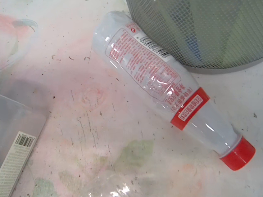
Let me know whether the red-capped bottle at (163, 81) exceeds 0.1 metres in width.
No.
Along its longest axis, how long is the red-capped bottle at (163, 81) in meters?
0.200
